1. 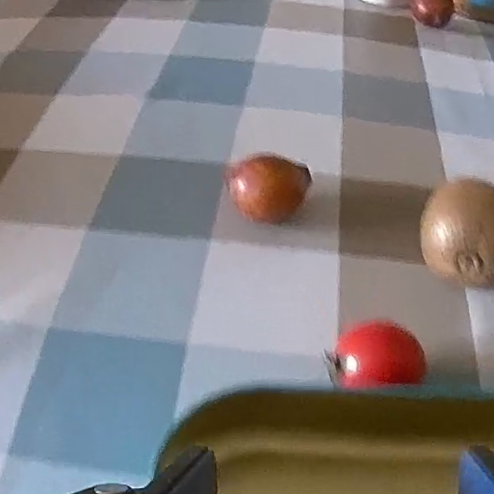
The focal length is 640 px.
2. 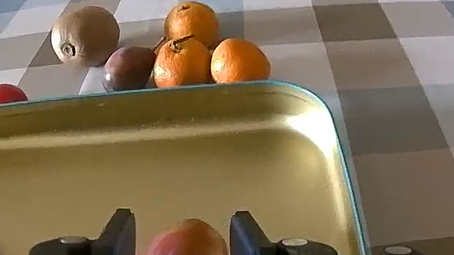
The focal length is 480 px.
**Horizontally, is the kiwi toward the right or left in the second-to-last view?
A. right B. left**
A. right

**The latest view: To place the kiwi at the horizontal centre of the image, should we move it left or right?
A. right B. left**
A. right

